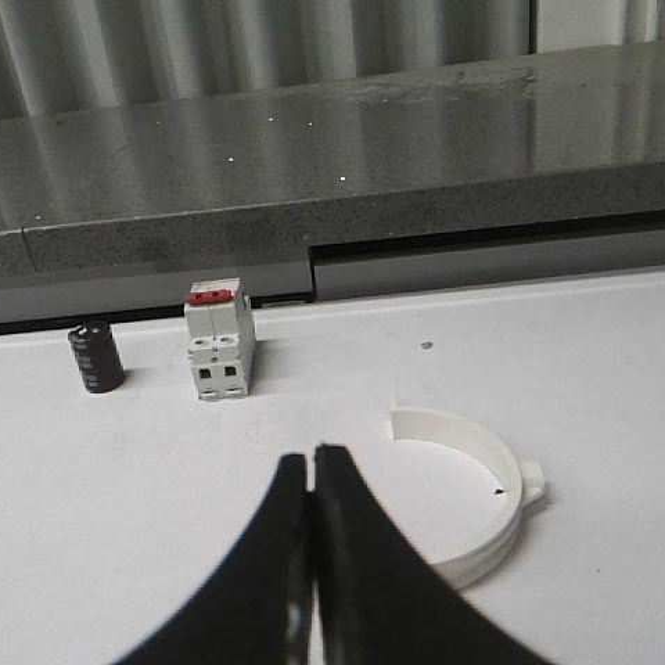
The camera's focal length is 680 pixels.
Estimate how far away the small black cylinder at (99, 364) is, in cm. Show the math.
True size ≈ 5.3 cm
Endpoints: (86, 323), (108, 391)
Size in the image = √((108 - 86)² + (391 - 323)²) = 71 px
Depth = focal length · true size / size in the image = 680 · 5.3 / 71 = 50.8 cm
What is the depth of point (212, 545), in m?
0.361
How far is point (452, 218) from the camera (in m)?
0.550
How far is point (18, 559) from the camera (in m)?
0.368
